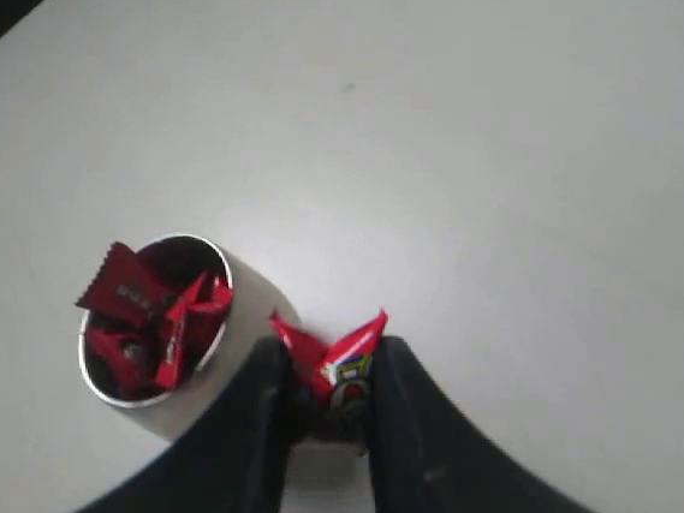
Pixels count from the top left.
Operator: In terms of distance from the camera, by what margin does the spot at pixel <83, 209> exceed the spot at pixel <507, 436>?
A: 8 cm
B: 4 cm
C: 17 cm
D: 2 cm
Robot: C
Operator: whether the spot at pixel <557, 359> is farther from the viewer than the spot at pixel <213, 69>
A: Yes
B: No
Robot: B
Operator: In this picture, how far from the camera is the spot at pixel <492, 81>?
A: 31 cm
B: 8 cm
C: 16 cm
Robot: A
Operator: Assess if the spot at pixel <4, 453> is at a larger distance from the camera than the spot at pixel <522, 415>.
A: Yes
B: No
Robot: A
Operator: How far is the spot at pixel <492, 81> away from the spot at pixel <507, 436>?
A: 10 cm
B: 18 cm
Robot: B
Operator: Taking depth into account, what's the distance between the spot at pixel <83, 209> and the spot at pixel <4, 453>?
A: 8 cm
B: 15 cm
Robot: B
